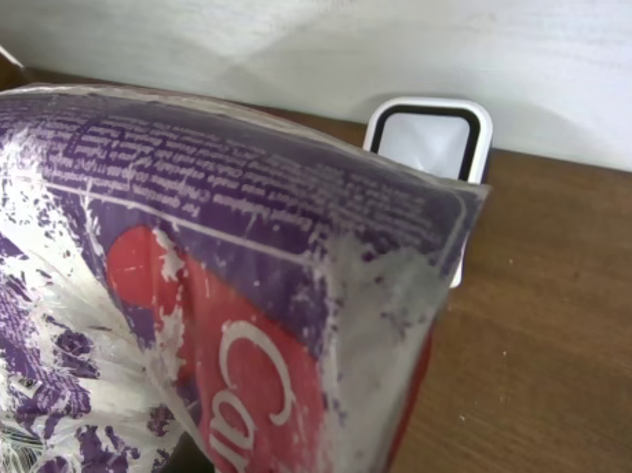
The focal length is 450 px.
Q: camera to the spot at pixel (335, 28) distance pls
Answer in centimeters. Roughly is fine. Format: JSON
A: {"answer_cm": 37}
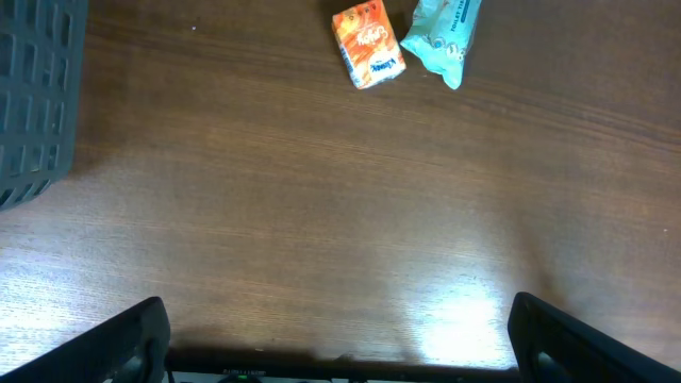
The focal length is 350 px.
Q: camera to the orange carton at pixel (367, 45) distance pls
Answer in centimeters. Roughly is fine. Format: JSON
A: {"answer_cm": 34}
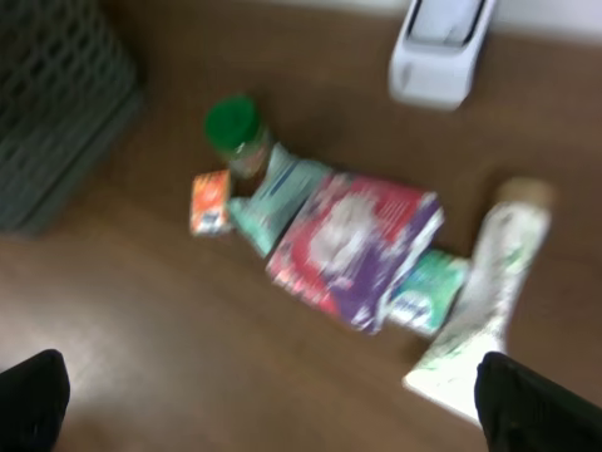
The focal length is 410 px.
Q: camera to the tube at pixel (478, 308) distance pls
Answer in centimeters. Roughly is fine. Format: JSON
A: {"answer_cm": 35}
